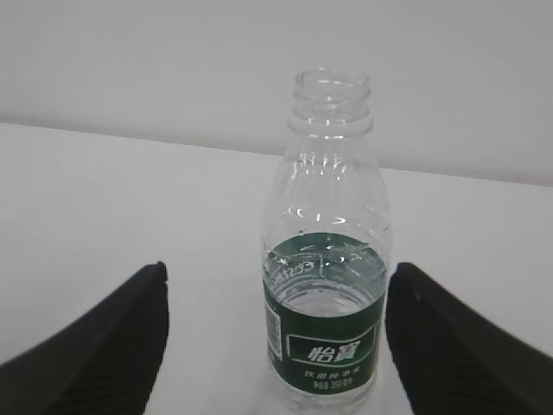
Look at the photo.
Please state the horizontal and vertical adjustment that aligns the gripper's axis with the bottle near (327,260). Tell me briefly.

Shift 2.4 cm to the right and 3.0 cm down.

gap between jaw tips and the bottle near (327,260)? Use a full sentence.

The separation between the fingertips and the bottle near (327,260) measures 6.6 cm.

